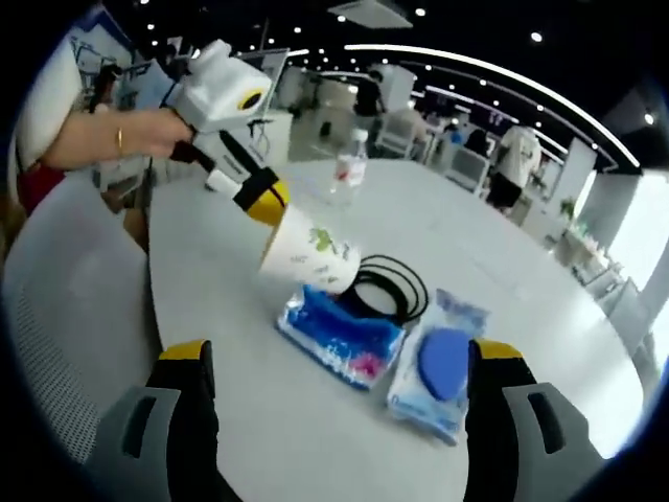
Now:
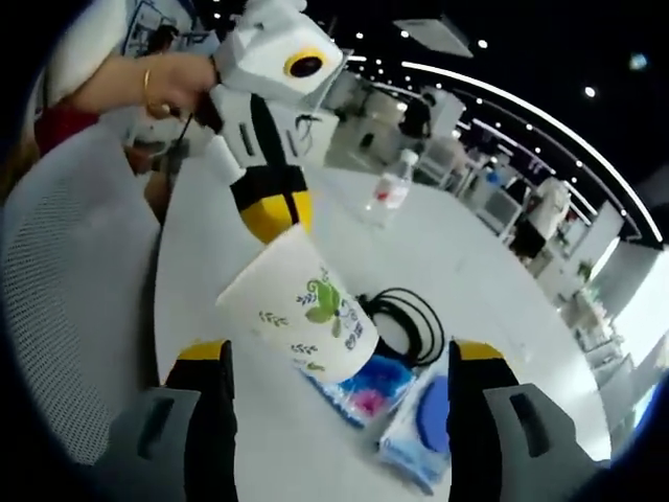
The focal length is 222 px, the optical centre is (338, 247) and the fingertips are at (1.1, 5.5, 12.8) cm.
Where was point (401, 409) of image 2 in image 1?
[400, 365]
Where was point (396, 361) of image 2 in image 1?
[383, 320]
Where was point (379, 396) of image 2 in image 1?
[376, 358]
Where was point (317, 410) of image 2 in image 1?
[320, 380]
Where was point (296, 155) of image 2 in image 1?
[262, 159]
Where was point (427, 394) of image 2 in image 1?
[423, 349]
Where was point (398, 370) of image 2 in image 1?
[387, 328]
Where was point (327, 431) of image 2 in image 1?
[332, 397]
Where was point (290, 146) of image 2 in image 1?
[256, 155]
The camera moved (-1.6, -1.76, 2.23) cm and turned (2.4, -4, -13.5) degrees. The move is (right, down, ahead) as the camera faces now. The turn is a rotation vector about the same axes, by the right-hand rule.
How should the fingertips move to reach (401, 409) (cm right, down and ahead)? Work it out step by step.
Same point in image 1: (400, 365)
Lens distortion: too large to triangulate
Depth by eye ≈ 17.8 cm
Right of the camera ≈ 6.5 cm
Down from the camera ≈ 16.7 cm
Offset = (right, down, depth) - fingertips = (6.5, 16.7, 17.8) - (1.1, 5.5, 12.8) = (5.4, 11.2, 5.0) cm
Would closing now pinch that exact spot? no
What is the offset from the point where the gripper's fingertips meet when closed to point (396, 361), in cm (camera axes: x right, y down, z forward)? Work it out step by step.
Same point in image 1: (383, 320)
Lens distortion: too large to triangulate
Depth by eye ≈ 19.2 cm
Right of the camera ≈ 5.7 cm
Down from the camera ≈ 11.1 cm
Offset = (right, down, depth) - fingertips = (5.7, 11.1, 19.2) - (1.1, 5.5, 12.8) = (4.6, 5.6, 6.4) cm
Would closing now pinch that exact spot? no
